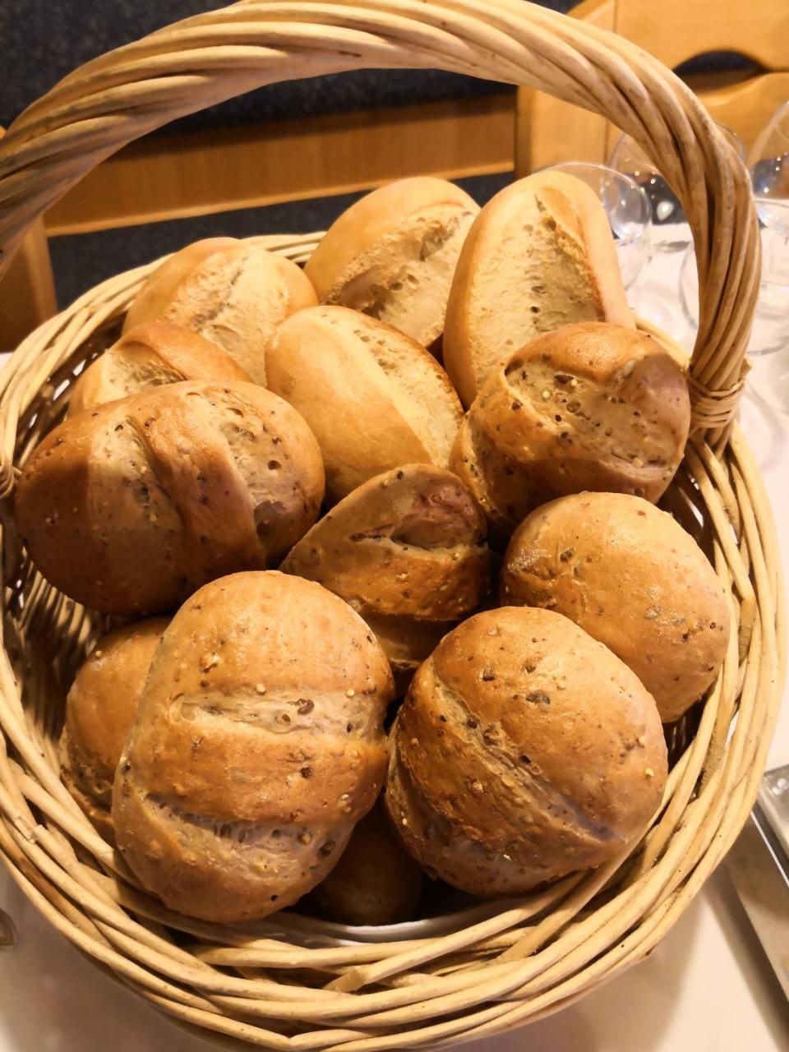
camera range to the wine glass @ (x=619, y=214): 66.4cm
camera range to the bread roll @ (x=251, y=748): 39.0cm
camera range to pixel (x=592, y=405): 45.5cm
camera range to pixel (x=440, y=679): 41.2cm
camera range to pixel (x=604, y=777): 39.2cm
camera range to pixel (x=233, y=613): 40.3cm
